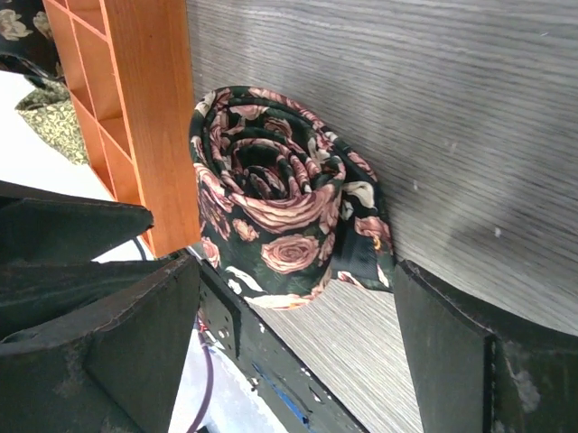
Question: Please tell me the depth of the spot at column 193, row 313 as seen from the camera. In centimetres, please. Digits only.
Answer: 14.3

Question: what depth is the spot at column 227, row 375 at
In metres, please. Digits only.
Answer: 0.442

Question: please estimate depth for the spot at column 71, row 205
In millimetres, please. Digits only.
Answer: 184

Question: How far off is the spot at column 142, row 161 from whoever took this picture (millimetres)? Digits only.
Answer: 280

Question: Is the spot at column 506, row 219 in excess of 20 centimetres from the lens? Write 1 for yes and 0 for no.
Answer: 0

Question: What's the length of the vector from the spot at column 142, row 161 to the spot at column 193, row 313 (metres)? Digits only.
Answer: 0.170

